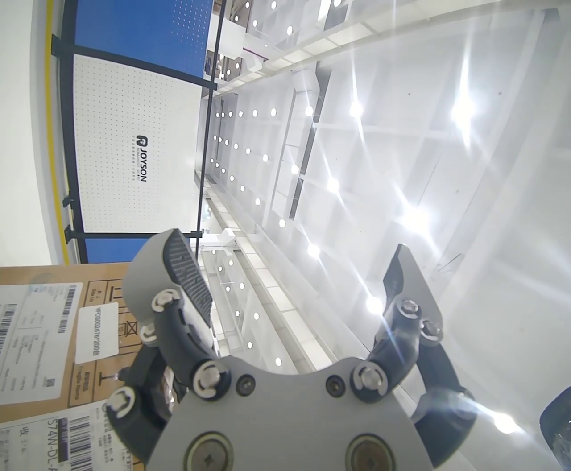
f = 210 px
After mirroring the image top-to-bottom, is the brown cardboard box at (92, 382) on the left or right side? left
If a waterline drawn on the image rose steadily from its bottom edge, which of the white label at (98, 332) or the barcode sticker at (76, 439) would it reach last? the white label
